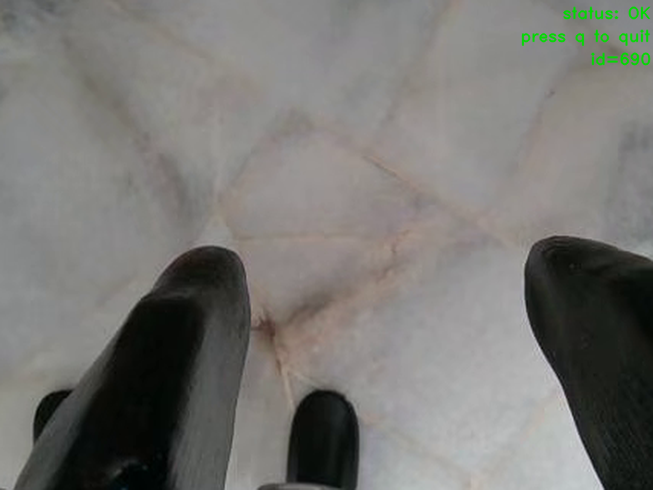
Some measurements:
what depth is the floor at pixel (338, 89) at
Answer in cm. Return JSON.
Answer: {"value_cm": 70.1}
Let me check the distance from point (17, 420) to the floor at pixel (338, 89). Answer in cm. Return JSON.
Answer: {"value_cm": 51.4}
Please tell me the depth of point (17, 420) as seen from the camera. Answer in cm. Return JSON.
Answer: {"value_cm": 67.5}
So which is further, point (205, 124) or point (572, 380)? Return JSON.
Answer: {"value": "point (205, 124)"}
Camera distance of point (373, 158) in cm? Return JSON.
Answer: {"value_cm": 68.6}
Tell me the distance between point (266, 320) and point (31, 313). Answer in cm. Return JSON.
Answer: {"value_cm": 27.0}
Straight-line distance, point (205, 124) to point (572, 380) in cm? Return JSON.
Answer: {"value_cm": 66.6}
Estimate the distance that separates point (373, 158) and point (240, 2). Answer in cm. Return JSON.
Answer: {"value_cm": 25.5}
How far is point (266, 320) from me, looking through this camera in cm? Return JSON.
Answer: {"value_cm": 67.4}
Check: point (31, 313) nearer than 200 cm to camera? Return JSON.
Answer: {"value": true}
